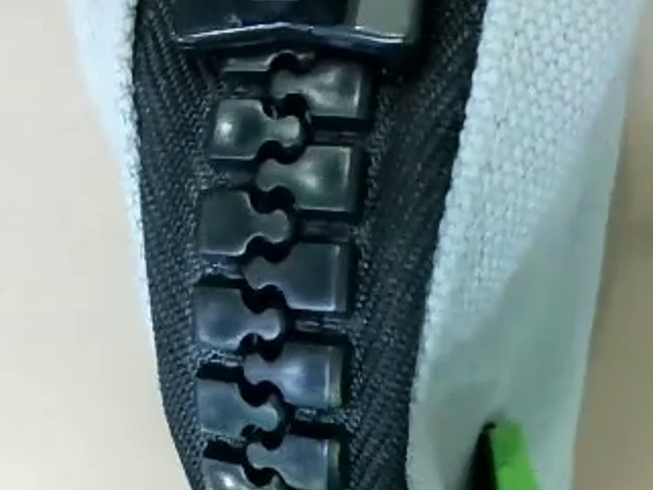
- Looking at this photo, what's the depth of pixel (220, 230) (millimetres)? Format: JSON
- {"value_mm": 74}
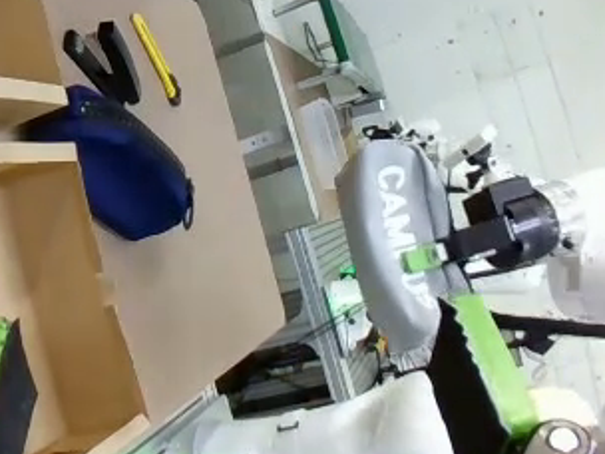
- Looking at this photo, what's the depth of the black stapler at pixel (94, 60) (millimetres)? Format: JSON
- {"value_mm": 810}
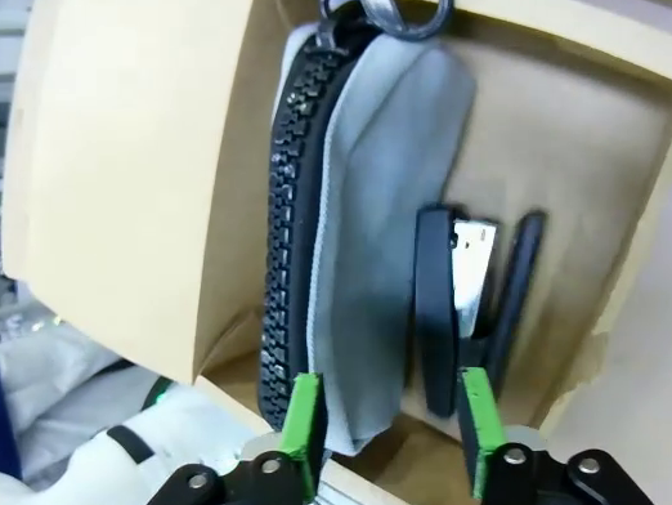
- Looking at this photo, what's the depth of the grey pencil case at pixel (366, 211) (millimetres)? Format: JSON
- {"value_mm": 201}
